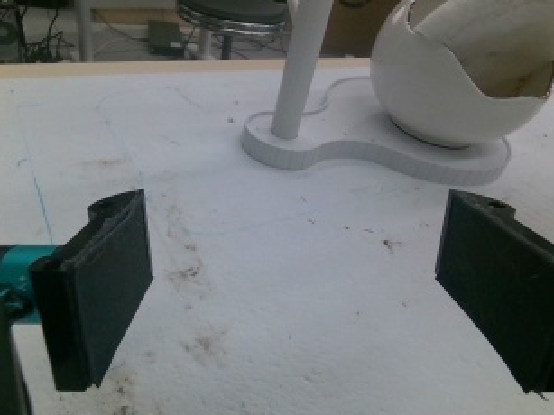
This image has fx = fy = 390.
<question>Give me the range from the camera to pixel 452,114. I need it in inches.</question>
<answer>The distance between the lens and pixel 452,114 is 11.2 inches.</answer>
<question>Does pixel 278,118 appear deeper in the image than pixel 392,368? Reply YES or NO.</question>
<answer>YES</answer>
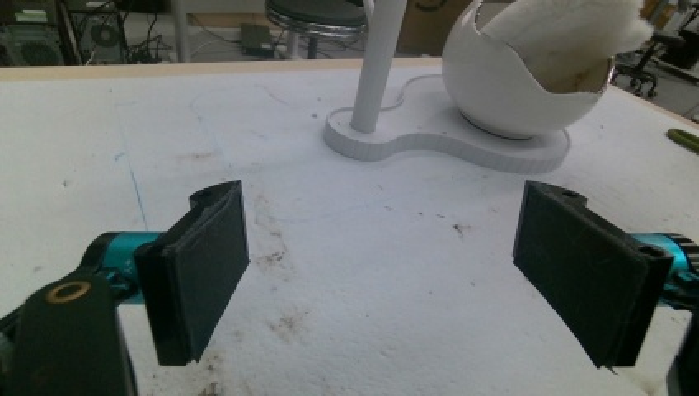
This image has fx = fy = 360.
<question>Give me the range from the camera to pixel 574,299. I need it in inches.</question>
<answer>The distance between the lens and pixel 574,299 is 3.1 inches.</answer>
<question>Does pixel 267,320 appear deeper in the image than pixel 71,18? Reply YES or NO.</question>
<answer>NO</answer>
